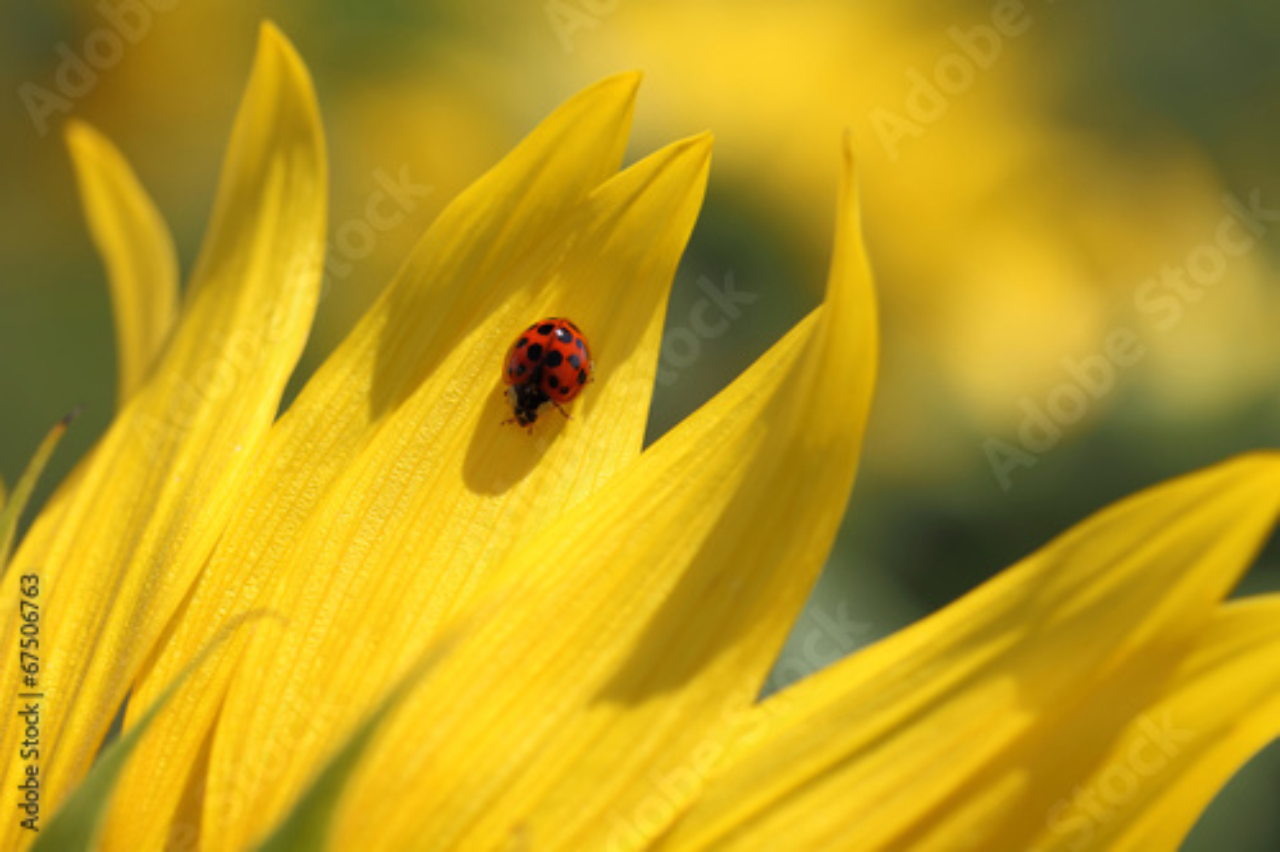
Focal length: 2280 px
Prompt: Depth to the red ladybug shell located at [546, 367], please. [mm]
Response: 141 millimetres.

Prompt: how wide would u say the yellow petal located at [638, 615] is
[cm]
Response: 1.5 centimetres.

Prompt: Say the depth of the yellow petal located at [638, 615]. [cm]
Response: 13.1 centimetres.

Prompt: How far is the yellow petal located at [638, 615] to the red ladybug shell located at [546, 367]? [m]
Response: 0.019 metres.

